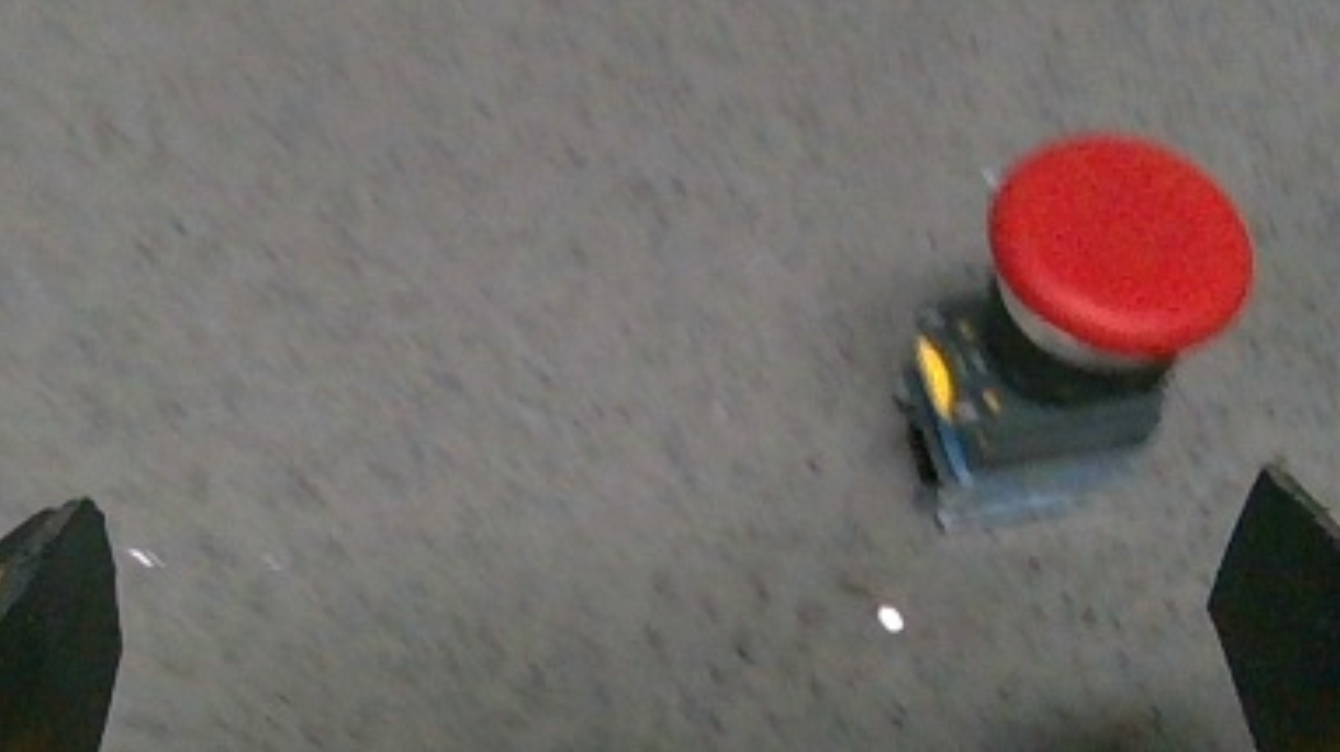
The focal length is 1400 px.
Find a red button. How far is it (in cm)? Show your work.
Pixel: (1121, 239)
Edge pixels: (1010, 178), (1238, 314)
Span in pixels = √((1238 − 1010)² + (314 − 178)²) = 265 px
Physical span ≈ 3.7 cm
Depth = focal length × physical span ÷ span in pixels = 1400 × 3.7 ÷ 265 = 19.5 cm
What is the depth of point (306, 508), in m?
0.264
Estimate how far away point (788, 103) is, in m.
0.320
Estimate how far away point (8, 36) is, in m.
0.340
